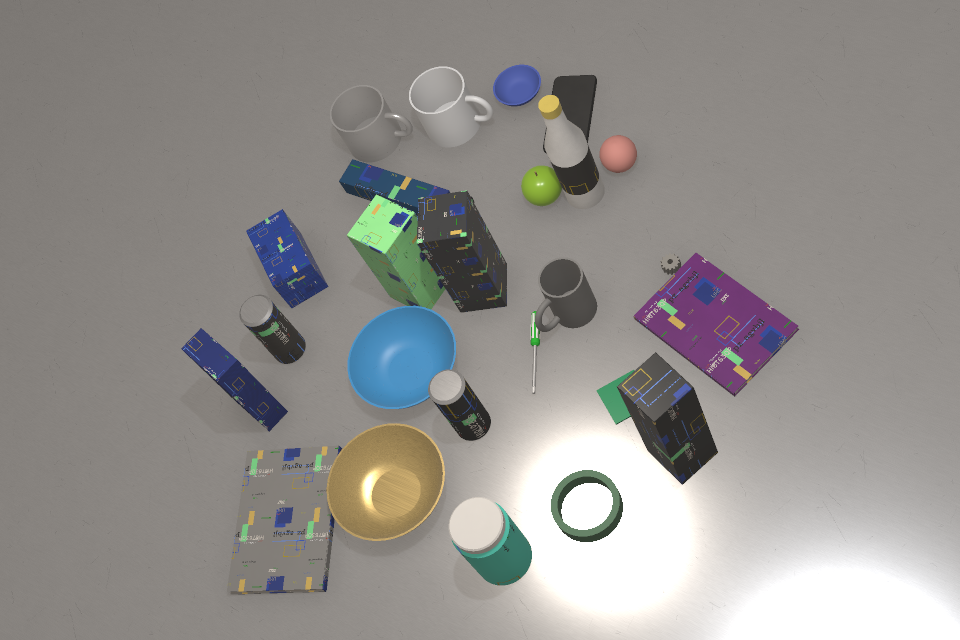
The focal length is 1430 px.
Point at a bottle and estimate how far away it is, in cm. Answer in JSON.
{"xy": [570, 156], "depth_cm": 204.8}
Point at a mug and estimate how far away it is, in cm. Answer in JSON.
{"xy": [440, 96], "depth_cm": 231.9}
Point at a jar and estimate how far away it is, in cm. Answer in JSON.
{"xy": [490, 541], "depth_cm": 180.3}
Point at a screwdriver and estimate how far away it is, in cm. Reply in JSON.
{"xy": [535, 344], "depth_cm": 206.8}
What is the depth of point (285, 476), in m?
2.083
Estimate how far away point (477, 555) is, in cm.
181.8
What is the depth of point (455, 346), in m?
2.065
